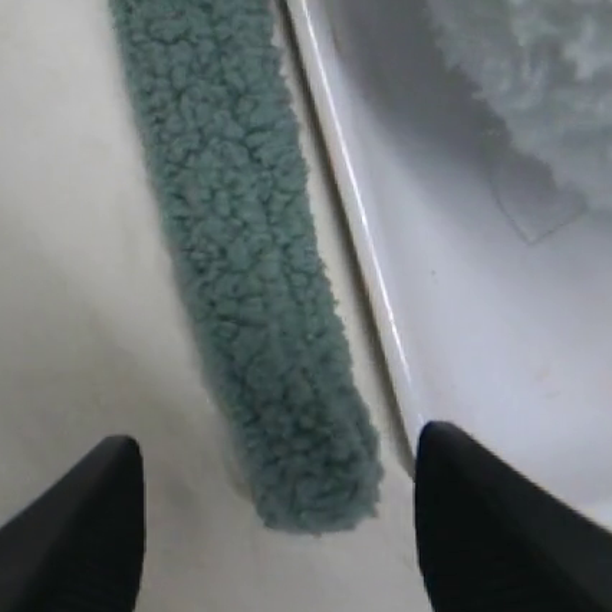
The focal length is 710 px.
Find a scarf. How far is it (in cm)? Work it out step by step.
Pixel: (240, 244)
Opposite edges: (175, 278), (318, 243)
Size in the image = sqrt((318 - 175)^2 + (278 - 243)^2) = 147 px
Real size ≈ 3.3 cm
Depth = focal length * real size / size in the image = 710 * 3.3 / 147 = 15.9 cm
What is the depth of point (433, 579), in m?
0.111
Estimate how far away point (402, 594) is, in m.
0.175
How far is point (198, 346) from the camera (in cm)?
16.4
